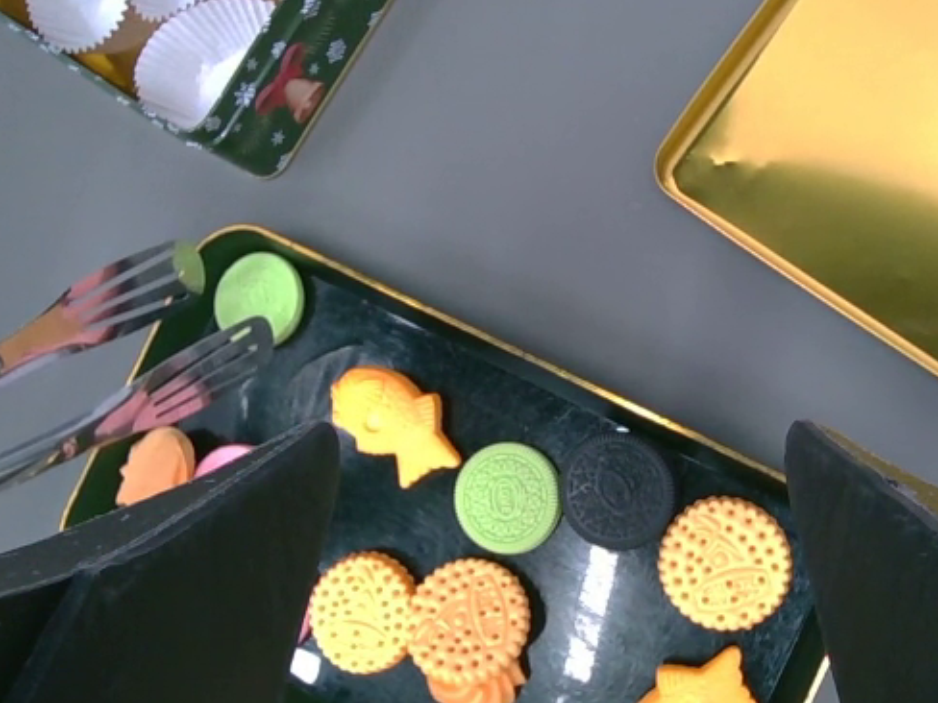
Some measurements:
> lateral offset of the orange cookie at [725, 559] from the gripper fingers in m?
0.059 meters right
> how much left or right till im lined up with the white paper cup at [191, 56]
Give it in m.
0.175 meters left
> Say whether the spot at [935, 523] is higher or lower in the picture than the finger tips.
lower
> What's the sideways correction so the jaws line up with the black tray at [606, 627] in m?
0.015 meters right
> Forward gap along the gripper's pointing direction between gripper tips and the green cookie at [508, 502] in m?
0.064 meters
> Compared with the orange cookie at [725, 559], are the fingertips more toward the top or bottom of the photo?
top
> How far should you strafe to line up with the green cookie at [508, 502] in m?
0.024 meters left
